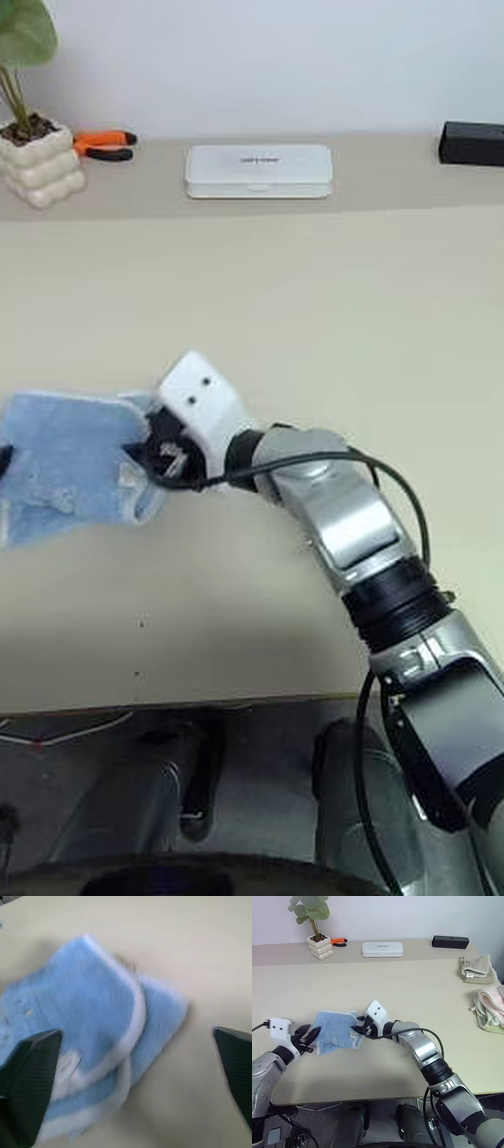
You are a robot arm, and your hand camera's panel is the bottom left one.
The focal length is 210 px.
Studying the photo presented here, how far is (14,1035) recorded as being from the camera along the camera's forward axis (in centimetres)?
16.6

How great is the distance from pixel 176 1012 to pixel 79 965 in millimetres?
106

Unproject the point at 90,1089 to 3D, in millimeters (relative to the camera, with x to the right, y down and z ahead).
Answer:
(-22, 42, 130)

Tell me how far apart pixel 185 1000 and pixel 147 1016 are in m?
0.032

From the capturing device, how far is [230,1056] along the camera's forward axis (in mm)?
86

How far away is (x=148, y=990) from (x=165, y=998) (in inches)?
0.63

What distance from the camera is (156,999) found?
0.158 m

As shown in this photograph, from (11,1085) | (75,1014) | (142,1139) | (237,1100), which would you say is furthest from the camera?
(75,1014)

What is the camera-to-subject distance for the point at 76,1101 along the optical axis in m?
0.127

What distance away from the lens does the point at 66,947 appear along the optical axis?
0.702 ft

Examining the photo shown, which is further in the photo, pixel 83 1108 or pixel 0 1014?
pixel 0 1014

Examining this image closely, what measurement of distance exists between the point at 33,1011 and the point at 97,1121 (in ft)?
0.353

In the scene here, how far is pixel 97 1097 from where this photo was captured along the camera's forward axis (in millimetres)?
126

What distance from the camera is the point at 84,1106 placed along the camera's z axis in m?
0.125

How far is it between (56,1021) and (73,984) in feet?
0.134

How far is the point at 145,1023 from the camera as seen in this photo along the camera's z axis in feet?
0.479

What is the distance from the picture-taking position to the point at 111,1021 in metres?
0.152

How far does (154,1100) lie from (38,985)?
0.154 meters

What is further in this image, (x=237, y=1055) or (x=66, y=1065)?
(x=66, y=1065)

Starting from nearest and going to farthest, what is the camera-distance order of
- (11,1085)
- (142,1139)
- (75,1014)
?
(11,1085)
(142,1139)
(75,1014)

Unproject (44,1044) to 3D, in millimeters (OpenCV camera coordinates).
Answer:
(-31, 9, 78)

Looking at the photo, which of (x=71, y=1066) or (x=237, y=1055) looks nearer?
(x=237, y=1055)

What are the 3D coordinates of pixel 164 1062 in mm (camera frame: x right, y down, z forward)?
(24, 26, 132)
